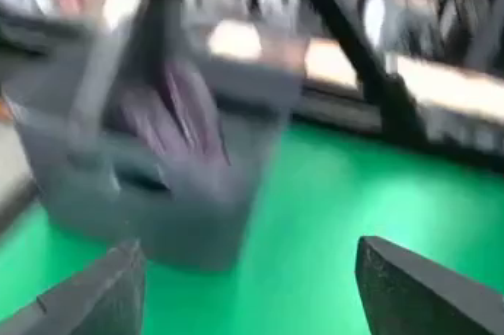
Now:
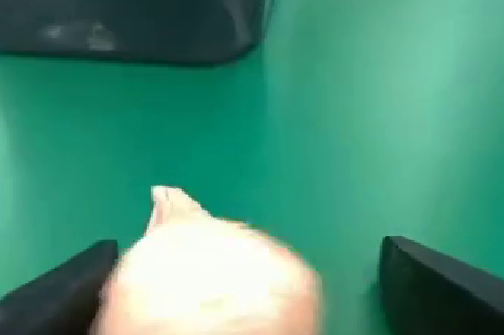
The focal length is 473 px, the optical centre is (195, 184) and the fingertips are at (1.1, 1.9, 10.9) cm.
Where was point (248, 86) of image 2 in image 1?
[223, 296]
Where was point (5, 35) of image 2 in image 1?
[67, 218]
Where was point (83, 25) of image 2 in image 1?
[125, 234]
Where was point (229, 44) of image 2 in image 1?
[220, 268]
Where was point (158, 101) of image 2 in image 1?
[160, 296]
